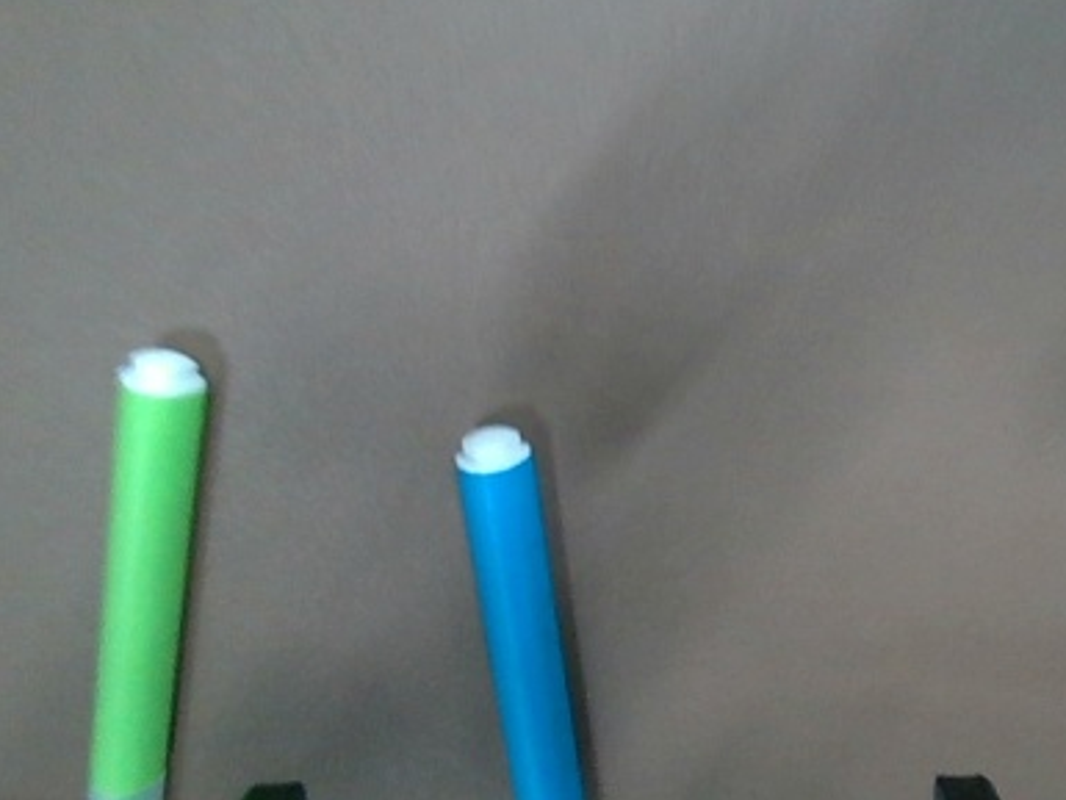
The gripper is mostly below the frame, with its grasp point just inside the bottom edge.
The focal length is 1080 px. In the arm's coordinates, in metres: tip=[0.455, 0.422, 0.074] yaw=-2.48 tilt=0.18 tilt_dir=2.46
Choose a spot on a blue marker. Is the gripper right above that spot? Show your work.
Blue marker: at (499, 474)
Going straight down, the gripper lands at: (625, 594)
Error right in the picture ≈ -0.022 m
Error up in the picture ≈ 0.035 m
Picture right, in the arm's axes = (cos(yaw), sin(yaw)) = (cos(-2.48), sin(-2.48)) = (-0.789, -0.614)
Picture up, in the arm's axes = (-sin(yaw), cos(yaw)) = (0.614, -0.789)
Move = error right × picture right + error up × picture up = -0.022 × (-0.789, -0.614) + 0.035 × (0.614, -0.789) = (0.039, -0.014) m
Goal = tip + move = (0.455, 0.422) + (0.039, -0.014) = (0.494, 0.408) m
Distance to move = √(0.039² + (-0.014)²) = 0.041 m
Lined up (within 0.02 m)? 0.041 ≥ 0.02, so no
